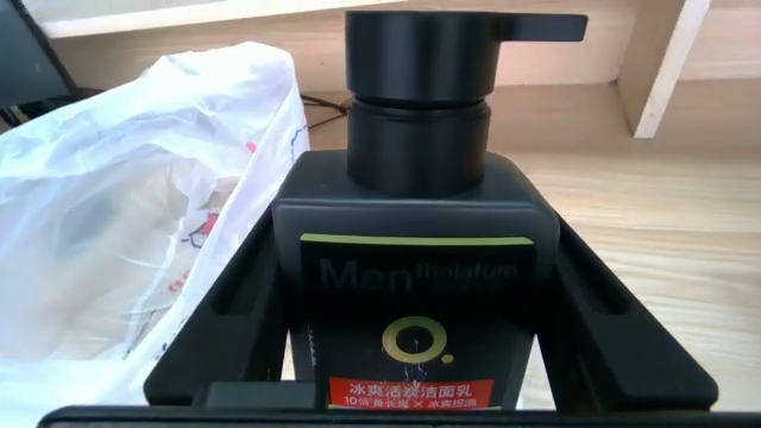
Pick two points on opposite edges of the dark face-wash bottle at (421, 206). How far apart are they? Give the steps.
Actual size ≈ 6.1 cm
Opposite edges: (280, 188), (558, 224)
Apparent size = sqrt((558 - 280)^2 + (224 - 188)^2) = 280 px
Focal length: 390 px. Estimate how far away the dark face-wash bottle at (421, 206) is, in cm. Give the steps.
Distance = focal length * actual size / apparent size = 390 * 6.1 / 280 = 8.5 cm
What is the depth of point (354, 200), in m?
0.082
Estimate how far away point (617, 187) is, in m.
0.361
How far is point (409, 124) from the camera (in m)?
0.077
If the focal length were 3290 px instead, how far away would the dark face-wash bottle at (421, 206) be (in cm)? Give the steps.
Distance = focal length * actual size / apparent size = 3290 * 6.1 / 280 = 71.7 cm
